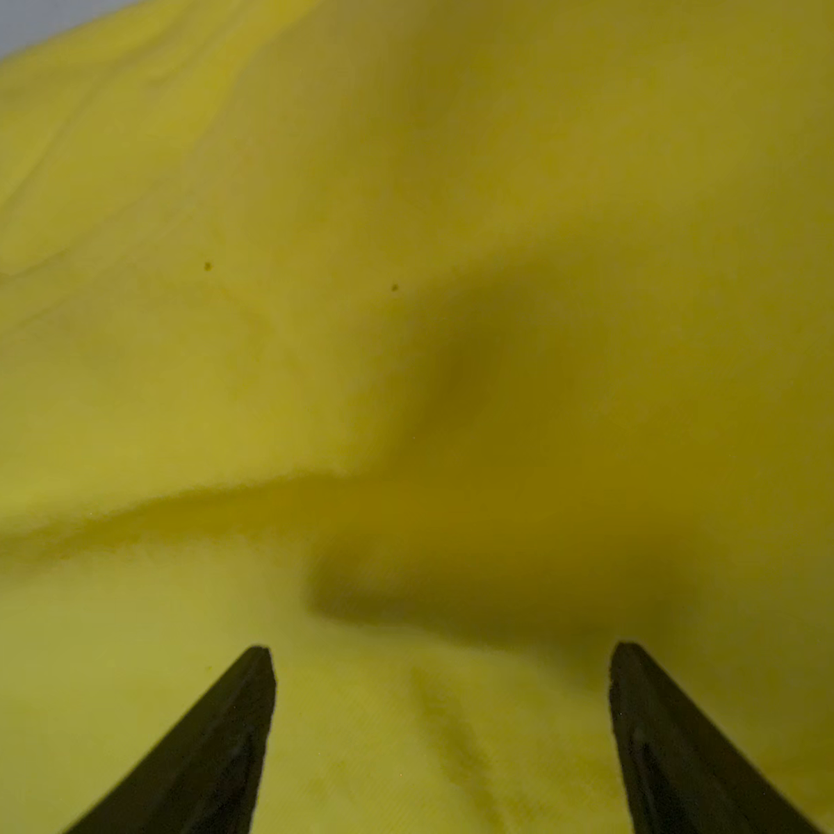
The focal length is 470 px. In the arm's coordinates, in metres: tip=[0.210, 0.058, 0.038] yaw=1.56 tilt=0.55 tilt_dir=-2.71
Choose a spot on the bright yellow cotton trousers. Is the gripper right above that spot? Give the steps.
Bright yellow cotton trousers: at (423, 342)
Where the gripper would land: (455, 635)
Offset right in the picture: about -0.008 m
Offset up in the picture: about 0.067 m
Picture right, in the arm's axes = (cos(yaw), sin(yaw)) = (cos(1.56), sin(1.56)) = (0.011, 1.000)
Picture up, in the arm's axes = (-sin(yaw), cos(yaw)) = (-1.000, 0.011)
Move = offset right * picture right + offset up * picture up = -0.008 * (0.011, 1.000) + 0.067 * (-1.000, 0.011) = (-0.067, -0.007) m
New position = tip + move = (0.210, 0.058) + (-0.067, -0.007) = (0.143, 0.051) m
Distance to move = sqrt((-0.067)^2 + (-0.007)^2) = 0.067 m
Lined up (within 0.02 m)? 0.067 >= 0.02, so no
